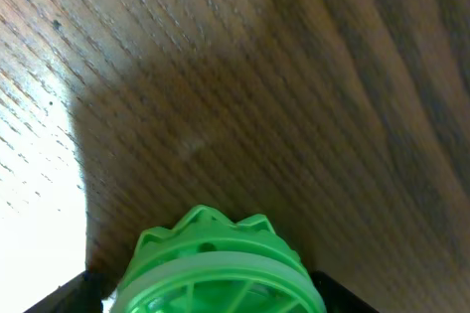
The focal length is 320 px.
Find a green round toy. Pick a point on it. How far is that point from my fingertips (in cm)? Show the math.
Where the fingertips would meet: pixel (194, 288), depth ≈ 9.5 cm
Green round toy: pixel (219, 294), depth ≈ 7.4 cm
Ahead = object depth − fingertip depth = 7.4 − 9.5 = -2.1 cm
Right of the fingertips ≈ 0.6 cm
Down from the fingertips ≈ -0.6 cm
Straight-line distance = √(ahead² + right² + down²) = √((-2.1)² + 0.6² + (-0.6)²) = 2.3 cm
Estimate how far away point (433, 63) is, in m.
0.071
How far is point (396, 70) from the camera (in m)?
0.071
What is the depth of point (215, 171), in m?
0.081
